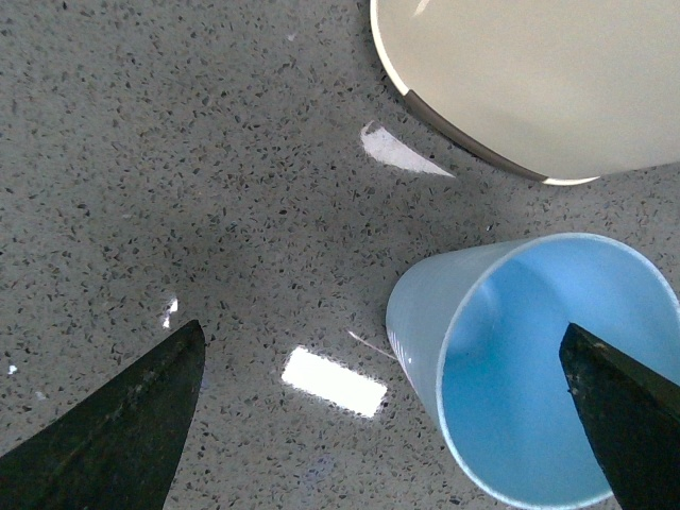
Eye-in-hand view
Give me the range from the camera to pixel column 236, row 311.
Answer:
~17.9 centimeters
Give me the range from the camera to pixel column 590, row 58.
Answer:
~10.6 centimeters
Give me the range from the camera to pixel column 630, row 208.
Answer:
~21.5 centimeters
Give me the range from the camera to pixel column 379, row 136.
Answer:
~18.9 centimeters
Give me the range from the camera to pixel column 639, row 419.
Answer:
~7.7 centimeters
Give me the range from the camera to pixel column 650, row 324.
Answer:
~12.5 centimeters
